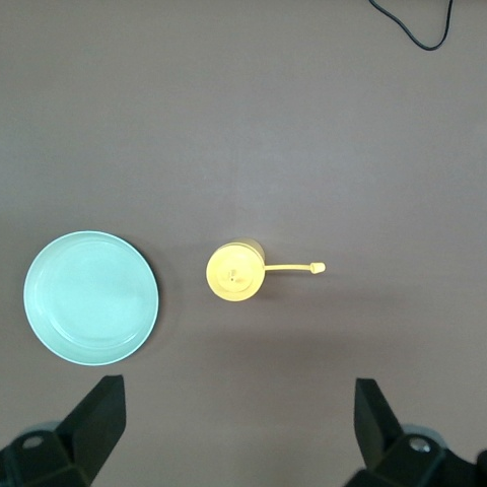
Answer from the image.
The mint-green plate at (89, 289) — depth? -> Depth: 0.586m.
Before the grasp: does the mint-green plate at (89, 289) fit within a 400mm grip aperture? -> yes
